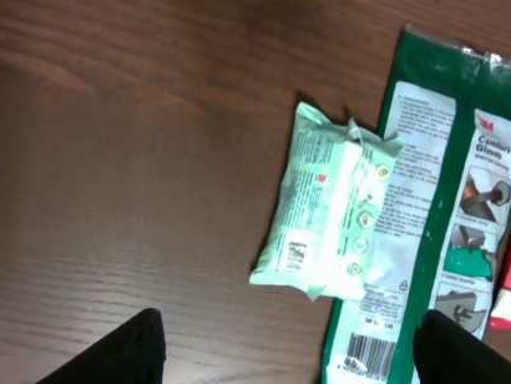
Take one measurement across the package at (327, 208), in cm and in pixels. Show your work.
Real size ≈ 12.5 cm
Edge pixels: (305, 290), (352, 121)
Size in pixels = √((352 - 305)² + (290 - 121)²) = 175 px
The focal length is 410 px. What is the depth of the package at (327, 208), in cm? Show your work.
Depth = focal length × real size / size in pixels = 410 × 12.5 / 175 = 29.3 cm
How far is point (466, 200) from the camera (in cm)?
32.1
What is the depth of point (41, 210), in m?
0.265
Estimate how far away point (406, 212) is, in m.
0.312
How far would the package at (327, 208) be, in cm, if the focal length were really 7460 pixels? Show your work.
Depth = focal length × real size / size in pixels = 7460 × 12.5 / 175 = 532.9 cm
